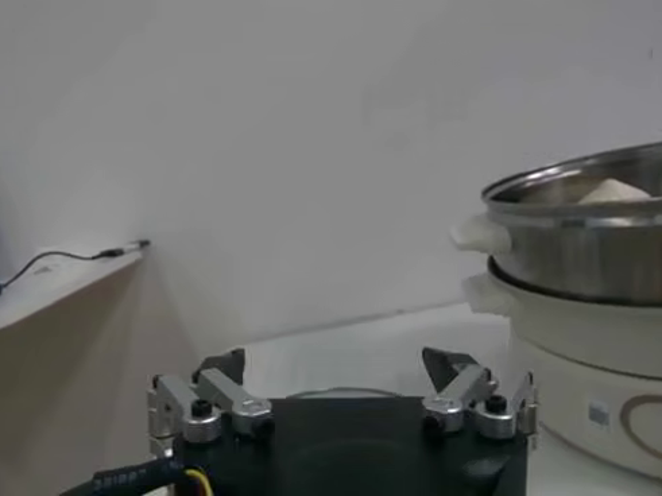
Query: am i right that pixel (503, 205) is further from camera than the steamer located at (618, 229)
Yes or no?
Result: yes
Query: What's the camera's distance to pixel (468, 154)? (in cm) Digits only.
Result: 71.5
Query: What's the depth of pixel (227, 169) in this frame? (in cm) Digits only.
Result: 73.8
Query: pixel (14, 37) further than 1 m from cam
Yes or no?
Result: no
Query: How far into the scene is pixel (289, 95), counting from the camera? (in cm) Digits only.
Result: 70.9
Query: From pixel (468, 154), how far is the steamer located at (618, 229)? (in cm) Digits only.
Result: 44.2
